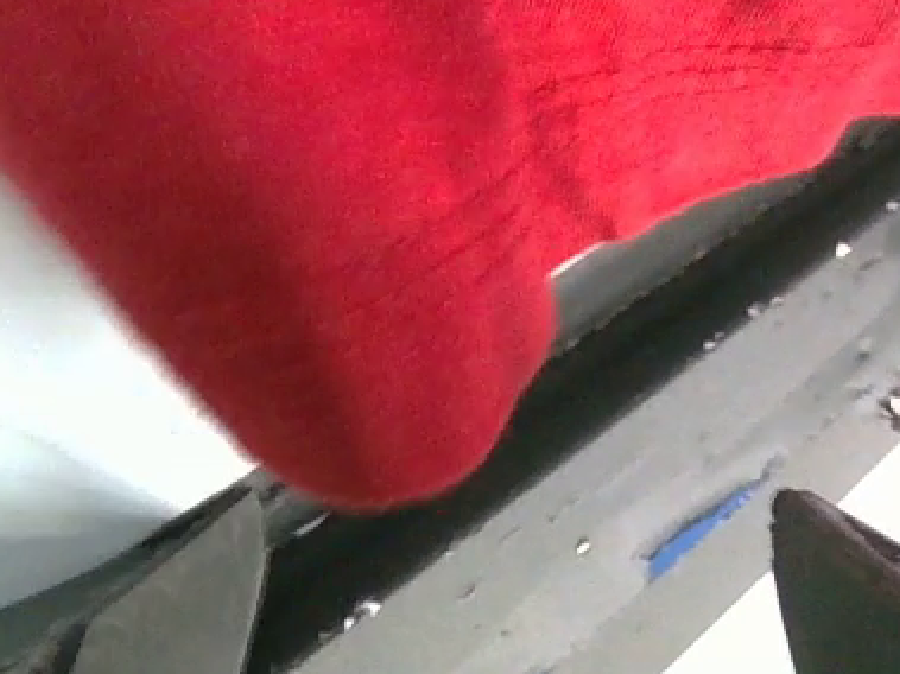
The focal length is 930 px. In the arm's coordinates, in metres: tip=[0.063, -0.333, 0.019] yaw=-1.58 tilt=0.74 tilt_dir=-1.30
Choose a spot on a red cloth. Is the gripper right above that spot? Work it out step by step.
Red cloth: at (319, 81)
Where the gripper would land: (456, 469)
Error right in the picture ≈ -0.027 m
Error up in the picture ≈ 0.079 m
Picture right, in the arm's axes = (cos(yaw), sin(yaw)) = (cos(-1.58), sin(-1.58)) = (-0.009, -1.000)
Picture up, in the arm's axes = (-sin(yaw), cos(yaw)) = (1.000, -0.009)
Move = error right · picture right + error up · picture up = -0.027 · (-0.009, -1.000) + 0.079 · (1.000, -0.009) = (0.079, 0.026) m
Target = tip + move = (0.063, -0.333) + (0.079, 0.026) = (0.142, -0.307) m
Length of the move = √(0.079² + 0.026²) = 0.083 m
Lined up (within 0.02 m)? 0.083 ≥ 0.02, so no
